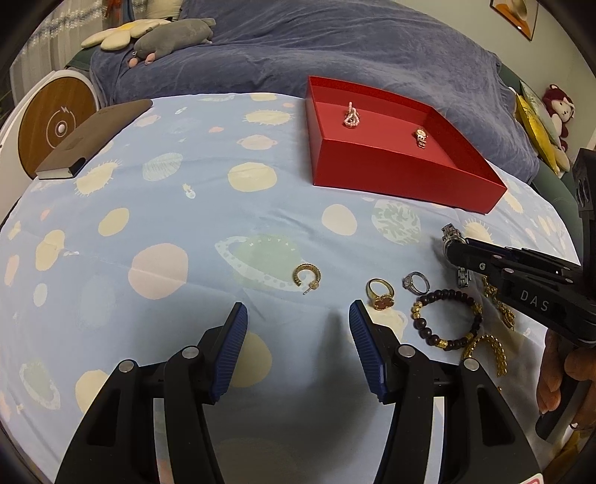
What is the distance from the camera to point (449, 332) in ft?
0.45

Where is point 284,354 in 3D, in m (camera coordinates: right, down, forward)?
(-0.008, 0.059, 0.121)

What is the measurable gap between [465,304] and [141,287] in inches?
9.72

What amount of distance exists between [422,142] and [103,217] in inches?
16.53

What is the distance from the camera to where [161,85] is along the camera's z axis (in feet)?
1.96

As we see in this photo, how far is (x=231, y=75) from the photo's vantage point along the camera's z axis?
607 mm

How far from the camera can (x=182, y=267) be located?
0.14 meters

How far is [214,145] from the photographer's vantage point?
224 mm

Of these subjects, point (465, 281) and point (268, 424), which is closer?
point (268, 424)

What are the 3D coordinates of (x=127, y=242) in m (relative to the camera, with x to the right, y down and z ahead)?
(-0.135, -0.006, 0.145)

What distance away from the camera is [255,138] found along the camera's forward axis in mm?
240

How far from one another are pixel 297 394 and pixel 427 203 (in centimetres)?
21.6

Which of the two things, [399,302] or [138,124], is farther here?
[138,124]

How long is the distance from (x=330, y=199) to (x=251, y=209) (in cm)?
6.8

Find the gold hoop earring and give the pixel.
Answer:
(307,273)

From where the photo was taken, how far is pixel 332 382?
11.4 centimetres

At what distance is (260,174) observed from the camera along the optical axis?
0.668 feet
